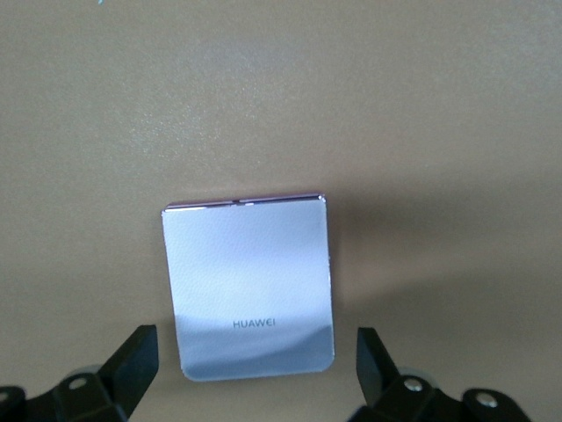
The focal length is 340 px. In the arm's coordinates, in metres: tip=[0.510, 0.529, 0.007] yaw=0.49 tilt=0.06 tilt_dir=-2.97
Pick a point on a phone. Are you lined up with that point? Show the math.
Phone: at (249, 287)
Where the gripper would land: (260, 336)
Gap right in the picture: about -0.004 m
Gap up in the picture: about 0.027 m
Picture right, in the arm's axes = (cos(yaw), sin(yaw)) = (cos(0.49), sin(0.49)) = (0.882, 0.471)
Picture up, in the arm's axes = (-sin(yaw), cos(yaw)) = (-0.471, 0.882)
Move = gap right * picture right + gap up * picture up = -0.004 * (0.882, 0.471) + 0.027 * (-0.471, 0.882) = (-0.016, 0.022) m
Target = tip + move = (0.510, 0.529) + (-0.016, 0.022) = (0.494, 0.551) m
Length of the move = sqrt((-0.016)^2 + 0.022^2) = 0.027 m
Lined up (within 0.02 m)? 0.027 >= 0.02, so no
